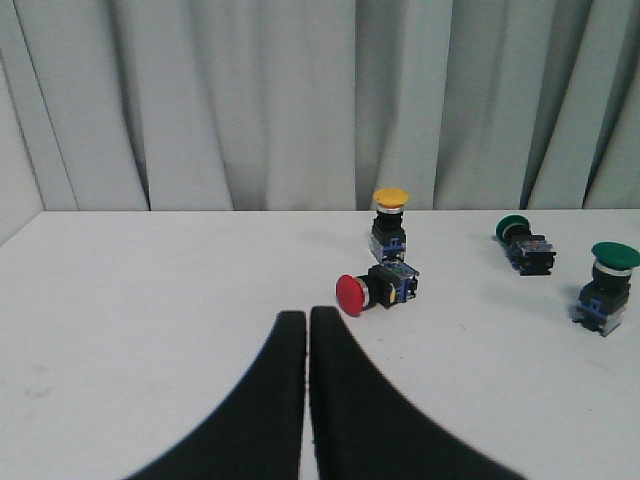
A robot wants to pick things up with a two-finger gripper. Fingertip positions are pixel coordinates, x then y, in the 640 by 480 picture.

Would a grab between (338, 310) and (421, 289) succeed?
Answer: Yes

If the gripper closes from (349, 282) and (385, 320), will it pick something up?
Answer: Yes

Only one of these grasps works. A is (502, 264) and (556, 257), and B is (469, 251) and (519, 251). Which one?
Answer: A

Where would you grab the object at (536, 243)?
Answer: [[493, 255], [565, 264]]

